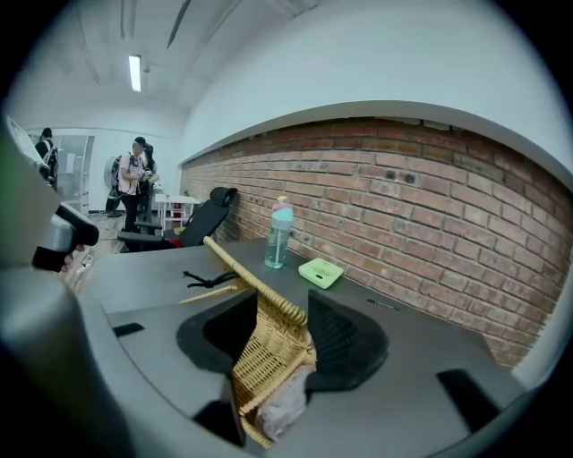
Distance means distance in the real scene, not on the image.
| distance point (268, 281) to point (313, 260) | 232 mm. |
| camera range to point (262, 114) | 653 mm. |
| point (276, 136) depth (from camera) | 779 mm. |
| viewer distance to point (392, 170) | 410 mm. |
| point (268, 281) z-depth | 431 mm. |
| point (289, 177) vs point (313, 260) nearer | Point (313, 260). |
